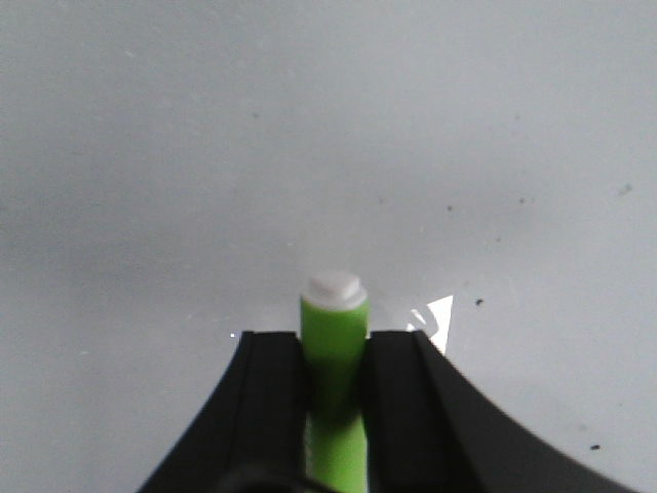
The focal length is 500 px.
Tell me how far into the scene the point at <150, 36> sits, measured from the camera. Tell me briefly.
The point at <150, 36> is at a depth of 13.1 cm.
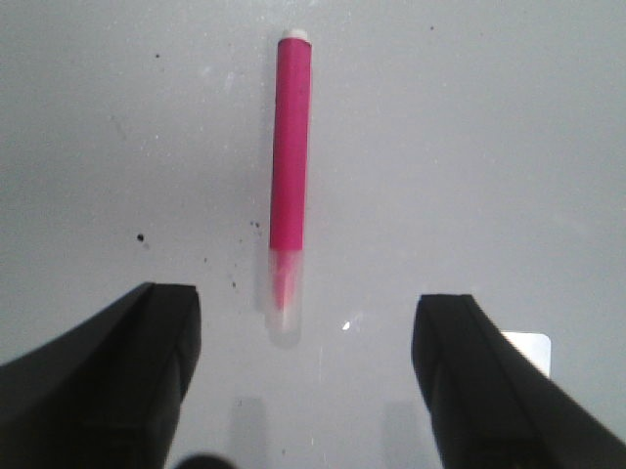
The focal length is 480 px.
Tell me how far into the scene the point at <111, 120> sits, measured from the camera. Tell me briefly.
The point at <111, 120> is at a depth of 23.4 cm.
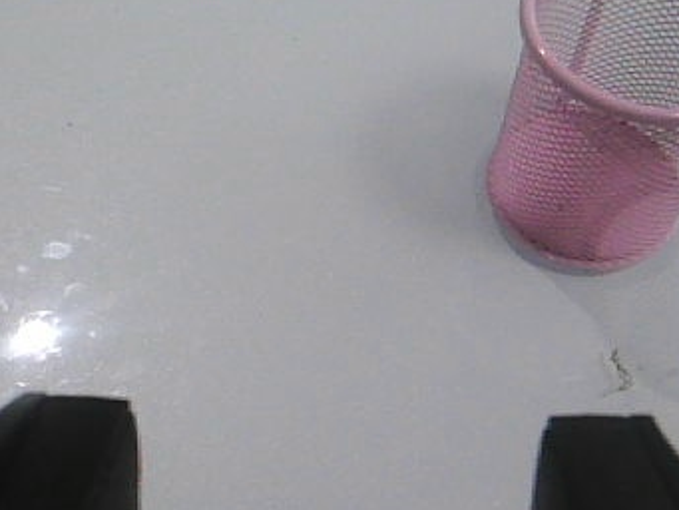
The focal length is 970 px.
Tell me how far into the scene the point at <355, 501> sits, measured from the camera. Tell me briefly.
The point at <355, 501> is at a depth of 34.2 cm.
